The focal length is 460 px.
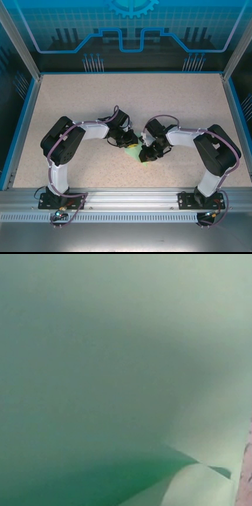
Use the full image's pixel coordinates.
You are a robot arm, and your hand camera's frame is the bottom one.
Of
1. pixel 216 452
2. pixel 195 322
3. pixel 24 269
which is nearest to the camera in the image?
pixel 24 269

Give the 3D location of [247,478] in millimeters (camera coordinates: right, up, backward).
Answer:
(30, -24, -111)

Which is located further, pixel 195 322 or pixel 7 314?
pixel 195 322

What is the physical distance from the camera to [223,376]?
0.084 metres

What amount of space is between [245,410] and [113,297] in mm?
46

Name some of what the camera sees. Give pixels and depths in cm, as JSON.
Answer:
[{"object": "sheet", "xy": [1, 408], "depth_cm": 5.8}]

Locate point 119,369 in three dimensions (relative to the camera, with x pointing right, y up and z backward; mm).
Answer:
(-1, 2, -67)

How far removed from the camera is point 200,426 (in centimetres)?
8.6

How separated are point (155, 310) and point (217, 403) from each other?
2.8cm

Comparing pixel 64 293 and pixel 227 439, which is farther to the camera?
pixel 227 439

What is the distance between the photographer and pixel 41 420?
0.062m

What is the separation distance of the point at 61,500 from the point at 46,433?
0.014m

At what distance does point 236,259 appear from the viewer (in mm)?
73

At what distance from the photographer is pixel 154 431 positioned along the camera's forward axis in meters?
0.078

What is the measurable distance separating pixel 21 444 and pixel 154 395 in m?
0.023

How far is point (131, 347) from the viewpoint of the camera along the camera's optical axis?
6.7 centimetres

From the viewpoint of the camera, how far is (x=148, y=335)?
2.66 inches

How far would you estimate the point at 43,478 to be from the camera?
6.7cm
